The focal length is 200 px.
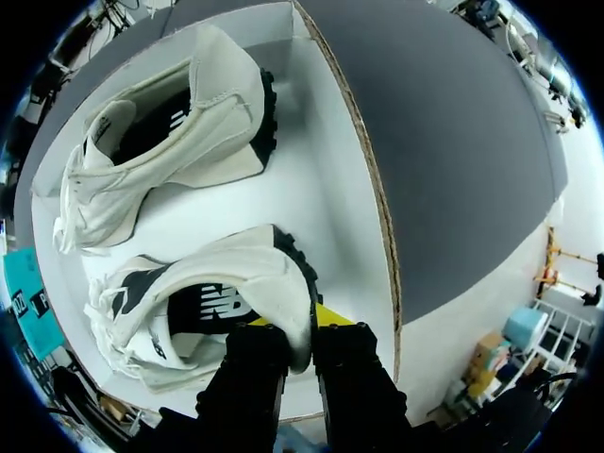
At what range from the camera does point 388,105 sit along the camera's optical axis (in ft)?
0.585

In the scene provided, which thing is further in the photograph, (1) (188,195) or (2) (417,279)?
(2) (417,279)

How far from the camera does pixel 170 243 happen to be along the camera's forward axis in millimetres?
168

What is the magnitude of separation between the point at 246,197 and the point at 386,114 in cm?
17.4

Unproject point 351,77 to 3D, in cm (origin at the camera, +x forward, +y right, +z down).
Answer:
(17.1, 5.6, -17.4)

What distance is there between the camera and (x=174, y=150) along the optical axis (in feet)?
0.278

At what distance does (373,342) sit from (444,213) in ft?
0.662

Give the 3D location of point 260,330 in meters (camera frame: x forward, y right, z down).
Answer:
(0.083, -0.019, 0.046)

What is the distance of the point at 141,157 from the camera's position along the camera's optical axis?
2.98 inches

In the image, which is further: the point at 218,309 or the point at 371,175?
the point at 218,309

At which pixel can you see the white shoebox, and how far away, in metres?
[326, 188], 0.172 metres

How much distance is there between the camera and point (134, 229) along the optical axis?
164mm

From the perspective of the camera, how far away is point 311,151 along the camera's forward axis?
170mm

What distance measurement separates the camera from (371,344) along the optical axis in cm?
7.4

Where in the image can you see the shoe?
(216, 283)

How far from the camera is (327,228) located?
176 millimetres

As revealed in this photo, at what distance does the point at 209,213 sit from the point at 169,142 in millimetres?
95

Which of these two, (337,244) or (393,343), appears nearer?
(393,343)

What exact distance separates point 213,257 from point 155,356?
0.308ft
